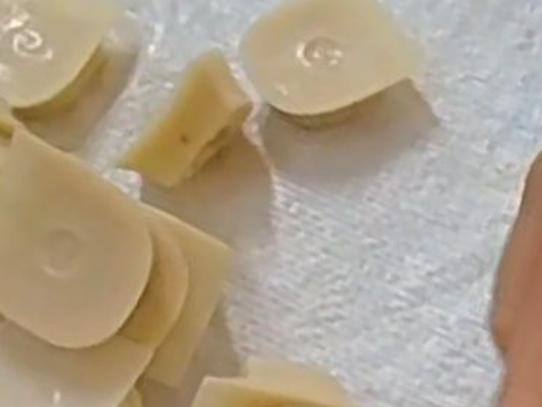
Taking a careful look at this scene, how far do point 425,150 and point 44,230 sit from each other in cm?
11.4

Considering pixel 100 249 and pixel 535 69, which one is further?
pixel 535 69

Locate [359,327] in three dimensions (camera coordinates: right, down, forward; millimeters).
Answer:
(24, 33, 309)

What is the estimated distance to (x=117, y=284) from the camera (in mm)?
270

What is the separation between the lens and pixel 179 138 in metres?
0.31

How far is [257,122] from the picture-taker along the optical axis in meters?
0.34

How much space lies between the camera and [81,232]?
0.28 metres

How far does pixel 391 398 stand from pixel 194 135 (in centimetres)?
8.7

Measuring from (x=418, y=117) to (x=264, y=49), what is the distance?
1.90 inches

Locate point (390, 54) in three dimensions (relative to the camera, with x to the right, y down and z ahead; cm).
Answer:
(3.5, -4.3, 34.4)

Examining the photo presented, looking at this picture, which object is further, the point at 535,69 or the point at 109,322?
the point at 535,69

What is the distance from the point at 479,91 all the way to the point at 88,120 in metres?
0.12

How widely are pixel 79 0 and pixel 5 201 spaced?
106mm

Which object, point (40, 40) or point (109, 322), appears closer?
point (109, 322)

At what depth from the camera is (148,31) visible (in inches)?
14.43

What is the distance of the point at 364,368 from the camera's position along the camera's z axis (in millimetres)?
303

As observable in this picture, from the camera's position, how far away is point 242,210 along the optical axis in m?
0.33

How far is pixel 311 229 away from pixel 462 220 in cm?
4.2

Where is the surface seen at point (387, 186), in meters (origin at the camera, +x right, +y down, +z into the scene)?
(0.033, -0.005, 0.330)

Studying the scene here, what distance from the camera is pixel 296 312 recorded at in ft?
1.03

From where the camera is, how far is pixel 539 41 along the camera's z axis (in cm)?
34.7
